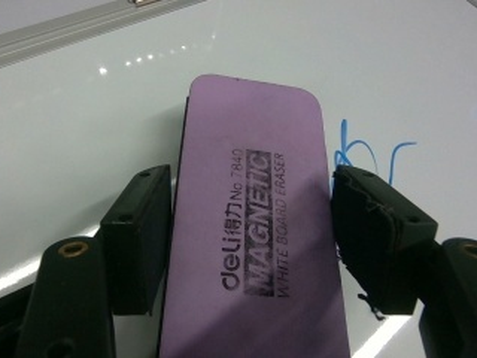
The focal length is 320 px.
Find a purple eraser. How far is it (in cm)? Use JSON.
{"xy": [254, 294], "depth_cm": 7.9}
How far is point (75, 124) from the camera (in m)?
0.134
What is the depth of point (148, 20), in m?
0.169
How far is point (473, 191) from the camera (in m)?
0.157
